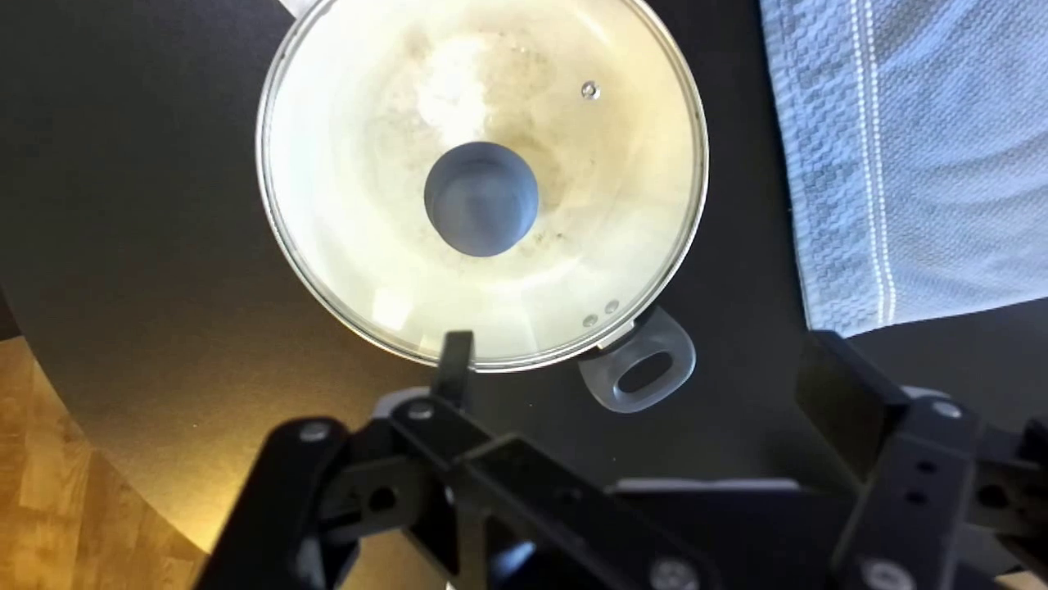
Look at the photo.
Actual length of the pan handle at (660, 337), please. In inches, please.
3.0 inches
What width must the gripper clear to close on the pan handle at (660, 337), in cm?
4.9 centimetres
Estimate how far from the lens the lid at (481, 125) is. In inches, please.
16.0 inches
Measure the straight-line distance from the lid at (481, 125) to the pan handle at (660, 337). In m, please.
0.189 metres
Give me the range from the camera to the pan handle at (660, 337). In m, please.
0.413 metres
